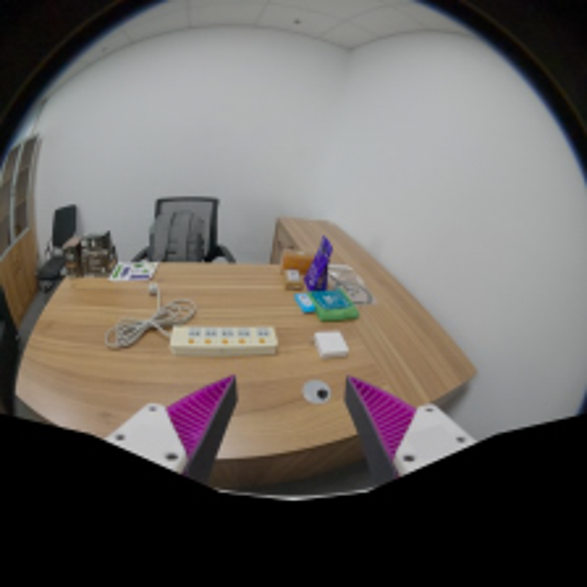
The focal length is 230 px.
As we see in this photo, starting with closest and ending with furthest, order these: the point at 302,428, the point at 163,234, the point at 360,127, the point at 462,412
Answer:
the point at 302,428
the point at 462,412
the point at 163,234
the point at 360,127

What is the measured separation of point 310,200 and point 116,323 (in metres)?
1.831

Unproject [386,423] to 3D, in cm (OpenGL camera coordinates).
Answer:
(4.6, -6.4, -9.3)

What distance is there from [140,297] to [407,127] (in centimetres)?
147.4

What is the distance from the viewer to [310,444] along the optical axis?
1.245 ft

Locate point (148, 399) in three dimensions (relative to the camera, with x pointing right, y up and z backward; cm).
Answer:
(-30.5, -22.3, -36.6)

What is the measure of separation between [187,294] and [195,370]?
0.303 m

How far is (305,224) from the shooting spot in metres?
1.575

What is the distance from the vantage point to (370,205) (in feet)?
4.221

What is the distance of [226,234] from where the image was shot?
6.221 feet

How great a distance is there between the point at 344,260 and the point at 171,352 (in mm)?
930

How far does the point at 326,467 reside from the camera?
73.6cm

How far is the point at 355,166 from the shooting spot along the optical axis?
1375mm

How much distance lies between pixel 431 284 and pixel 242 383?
912 millimetres

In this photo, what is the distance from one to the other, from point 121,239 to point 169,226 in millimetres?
943

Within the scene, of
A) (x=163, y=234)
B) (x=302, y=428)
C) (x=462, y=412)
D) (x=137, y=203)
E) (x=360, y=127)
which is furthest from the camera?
(x=137, y=203)

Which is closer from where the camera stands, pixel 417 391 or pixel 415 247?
pixel 417 391

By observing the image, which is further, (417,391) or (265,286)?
(265,286)

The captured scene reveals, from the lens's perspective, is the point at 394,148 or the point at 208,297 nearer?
the point at 208,297

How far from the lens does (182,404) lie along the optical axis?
0.104 metres

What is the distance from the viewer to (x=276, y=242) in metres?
1.612

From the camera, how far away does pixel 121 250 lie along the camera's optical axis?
160.0 centimetres

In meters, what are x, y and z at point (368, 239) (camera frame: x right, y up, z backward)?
(0.458, 0.327, -1.341)
